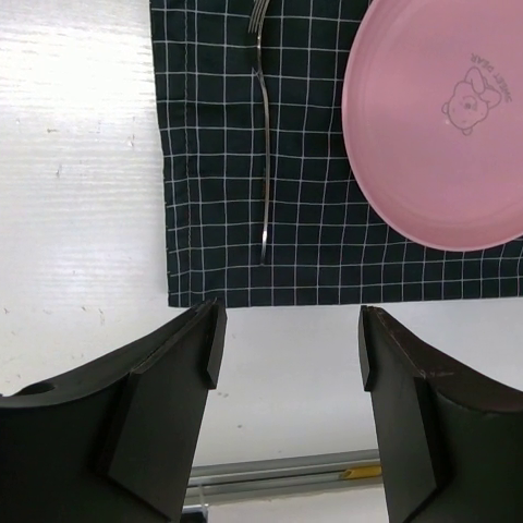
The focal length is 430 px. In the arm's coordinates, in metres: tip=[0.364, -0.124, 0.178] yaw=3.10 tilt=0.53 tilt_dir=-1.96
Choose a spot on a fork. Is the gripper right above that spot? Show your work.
Fork: at (256, 21)
Where the gripper would land: (252, 202)
Error right in the picture ≈ 0.005 m
Error up in the picture ≈ 0.110 m
Picture right, in the arm's axes = (cos(yaw), sin(yaw)) = (cos(3.10), sin(3.10)) = (-0.999, 0.042)
Picture up, in the arm's axes = (-sin(yaw), cos(yaw)) = (-0.042, -0.999)
Move = error right * picture right + error up * picture up = 0.005 * (-0.999, 0.042) + 0.110 * (-0.042, -0.999) = (-0.010, -0.110) m
New position = tip + move = (0.364, -0.124) + (-0.010, -0.110) = (0.354, -0.234) m
Distance to move = sqrt((-0.010)^2 + (-0.110)^2) = 0.110 m
Lined up (within 0.02 m)? 0.110 >= 0.02, so no
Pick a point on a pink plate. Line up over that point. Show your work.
Pink plate: at (482, 106)
Where the gripper would land: (252, 202)
Error right in the picture ≈ 0.160 m
Error up in the picture ≈ 0.064 m
Picture right, in the arm's axes = (cos(yaw), sin(yaw)) = (cos(3.10), sin(3.10)) = (-0.999, 0.042)
Picture up, in the arm's axes = (-sin(yaw), cos(yaw)) = (-0.042, -0.999)
Move = error right * picture right + error up * picture up = 0.160 * (-0.999, 0.042) + 0.064 * (-0.042, -0.999) = (-0.163, -0.057) m
New position = tip + move = (0.364, -0.124) + (-0.163, -0.057) = (0.201, -0.181) m
Distance to move = sqrt((-0.163)^2 + (-0.057)^2) = 0.173 m
Already lined up (within 0.02 m)? 0.173 >= 0.02, so no
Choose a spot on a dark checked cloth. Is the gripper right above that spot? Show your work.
Dark checked cloth: at (333, 253)
Where the gripper would land: (252, 202)
Error right in the picture ≈ 0.060 m
Error up in the picture ≈ -0.042 m
Picture right, in the arm's axes = (cos(yaw), sin(yaw)) = (cos(3.10), sin(3.10)) = (-0.999, 0.042)
Picture up, in the arm's axes = (-sin(yaw), cos(yaw)) = (-0.042, -0.999)
Move = error right * picture right + error up * picture up = 0.060 * (-0.999, 0.042) + (-0.042) * (-0.042, -0.999) = (-0.058, 0.044) m
New position = tip + move = (0.364, -0.124) + (-0.058, 0.044) = (0.306, -0.080) m
Distance to move = sqrt((-0.058)^2 + 0.044^2) = 0.073 m
Lined up (within 0.02 m)? 0.073 >= 0.02, so no
